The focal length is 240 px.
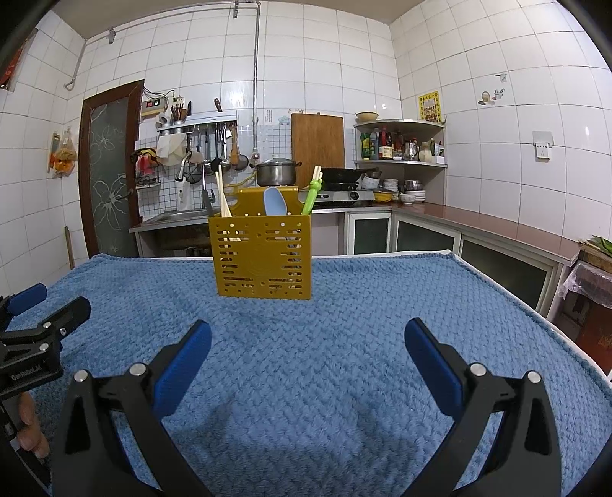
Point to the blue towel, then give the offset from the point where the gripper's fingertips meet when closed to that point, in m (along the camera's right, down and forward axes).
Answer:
(325, 325), offset (0.024, 0.059, 0.160)

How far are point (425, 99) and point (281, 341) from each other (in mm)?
2116

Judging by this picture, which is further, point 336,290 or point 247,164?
point 247,164

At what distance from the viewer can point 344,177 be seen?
141.9 centimetres

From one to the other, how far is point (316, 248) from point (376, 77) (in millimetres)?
1719

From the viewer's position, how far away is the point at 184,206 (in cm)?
150.3

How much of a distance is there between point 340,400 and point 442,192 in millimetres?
1826

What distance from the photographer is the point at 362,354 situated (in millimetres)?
234

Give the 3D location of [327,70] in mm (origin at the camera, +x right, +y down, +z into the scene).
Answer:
(177, -1508, 1548)

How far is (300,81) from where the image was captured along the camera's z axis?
1523 millimetres

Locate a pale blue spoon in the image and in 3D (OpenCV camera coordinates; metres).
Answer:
[275,202], at (-0.043, -0.069, 0.328)

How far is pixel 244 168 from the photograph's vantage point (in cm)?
159.3

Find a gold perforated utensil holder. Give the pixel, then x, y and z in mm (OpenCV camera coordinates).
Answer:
(264, 258), at (-60, 11, 339)

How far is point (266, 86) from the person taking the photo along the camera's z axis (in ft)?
4.819

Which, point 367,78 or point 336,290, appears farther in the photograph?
point 367,78

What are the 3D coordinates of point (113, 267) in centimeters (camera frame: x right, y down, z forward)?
(-50.5, 4.2, 46.4)

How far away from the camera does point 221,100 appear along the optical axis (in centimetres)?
141.1

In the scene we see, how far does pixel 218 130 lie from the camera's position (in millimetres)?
1421

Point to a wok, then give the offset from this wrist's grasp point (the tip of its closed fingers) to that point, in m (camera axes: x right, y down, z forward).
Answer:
(344,174), offset (0.239, -0.510, 1.269)

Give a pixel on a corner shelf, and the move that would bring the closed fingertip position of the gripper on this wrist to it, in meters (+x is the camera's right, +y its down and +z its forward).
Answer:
(402, 163), offset (0.700, -0.678, 1.408)

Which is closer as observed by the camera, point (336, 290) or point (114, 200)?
point (336, 290)

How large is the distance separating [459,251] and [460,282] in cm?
65.1
